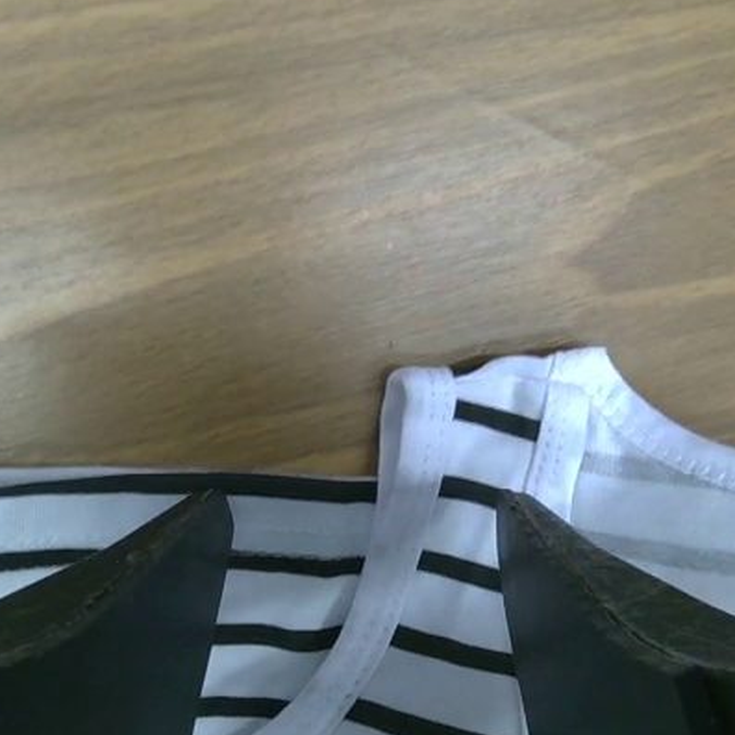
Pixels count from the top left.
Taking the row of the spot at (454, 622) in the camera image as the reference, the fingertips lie above it.
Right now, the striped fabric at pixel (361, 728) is 6 cm from the gripper tips.
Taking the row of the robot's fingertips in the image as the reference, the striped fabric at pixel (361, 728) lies below it.
